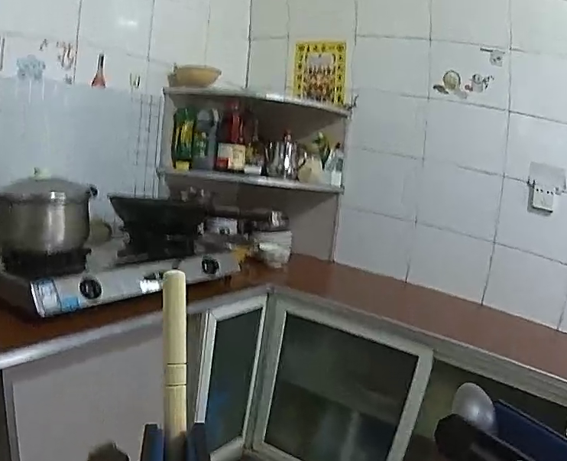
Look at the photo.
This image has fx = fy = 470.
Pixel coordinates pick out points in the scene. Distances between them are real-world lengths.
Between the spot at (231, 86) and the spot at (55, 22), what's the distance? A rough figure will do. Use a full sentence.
The spot at (231, 86) and the spot at (55, 22) are 1.0 metres apart.

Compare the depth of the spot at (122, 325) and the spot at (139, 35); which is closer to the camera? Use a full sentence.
Of the spot at (122, 325) and the spot at (139, 35), the camera is closer to the spot at (122, 325).

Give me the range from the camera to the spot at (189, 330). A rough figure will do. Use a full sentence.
The distance from the camera to the spot at (189, 330) is 1.3 metres.

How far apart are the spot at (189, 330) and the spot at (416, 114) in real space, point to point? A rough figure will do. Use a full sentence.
The spot at (416, 114) lies at a distance from the spot at (189, 330) of about 1.2 metres.

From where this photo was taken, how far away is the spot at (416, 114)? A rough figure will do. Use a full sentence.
The spot at (416, 114) has a depth from the camera of 1.8 metres.

